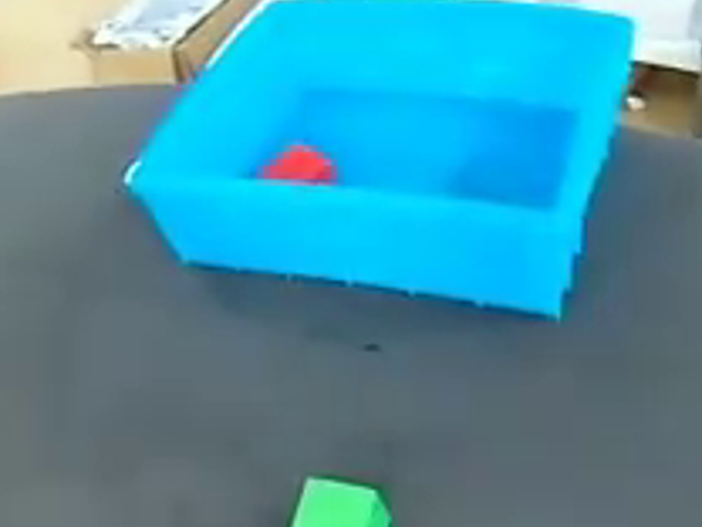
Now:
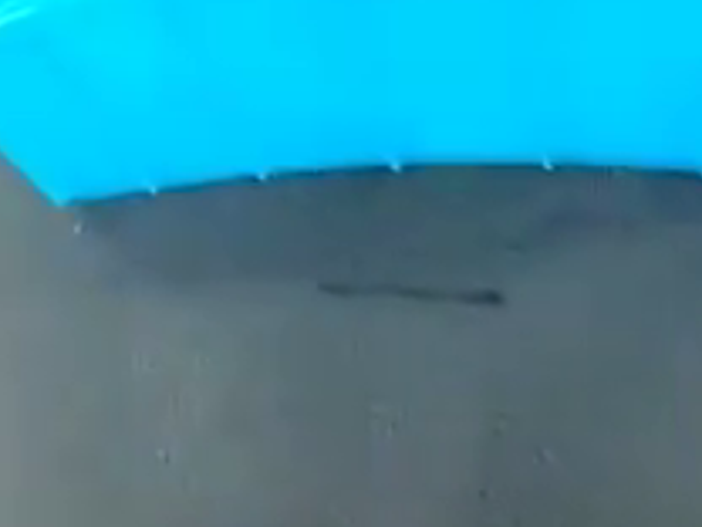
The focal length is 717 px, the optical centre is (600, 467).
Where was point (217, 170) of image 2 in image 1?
[279, 273]
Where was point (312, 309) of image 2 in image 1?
[312, 346]
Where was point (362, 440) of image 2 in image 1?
[321, 401]
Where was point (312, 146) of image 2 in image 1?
[323, 274]
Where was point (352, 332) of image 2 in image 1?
[326, 359]
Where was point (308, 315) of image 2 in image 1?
[310, 349]
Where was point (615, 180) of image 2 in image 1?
[447, 310]
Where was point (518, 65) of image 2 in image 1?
[405, 259]
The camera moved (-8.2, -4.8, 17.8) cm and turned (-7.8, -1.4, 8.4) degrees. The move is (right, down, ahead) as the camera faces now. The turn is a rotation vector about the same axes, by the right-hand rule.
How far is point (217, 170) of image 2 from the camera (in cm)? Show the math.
In image 1: (279, 273)
Lens distortion: too large to triangulate
Estimated depth ≈ 14.1 cm
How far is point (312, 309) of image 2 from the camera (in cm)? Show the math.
In image 1: (312, 346)
Lens distortion: too large to triangulate
Estimated depth ≈ 13.3 cm
